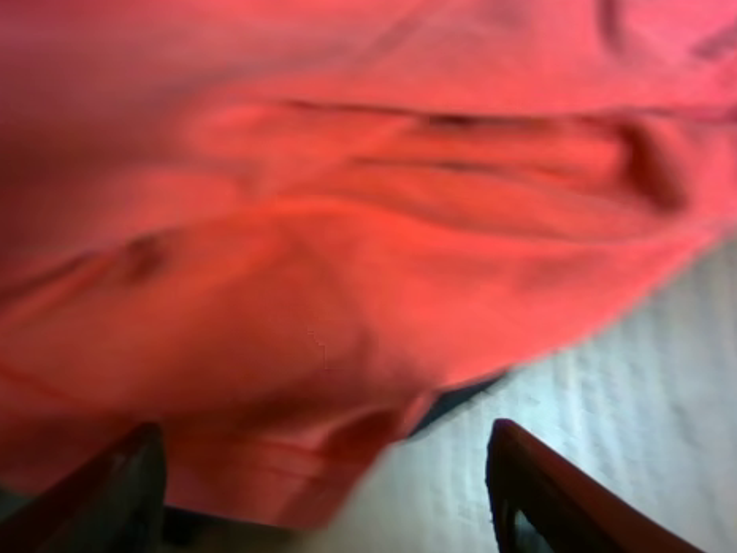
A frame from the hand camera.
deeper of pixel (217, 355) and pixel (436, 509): pixel (436, 509)
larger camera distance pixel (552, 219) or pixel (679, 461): pixel (679, 461)
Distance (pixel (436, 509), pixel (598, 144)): 9.5 centimeters
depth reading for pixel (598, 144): 11.4 centimeters
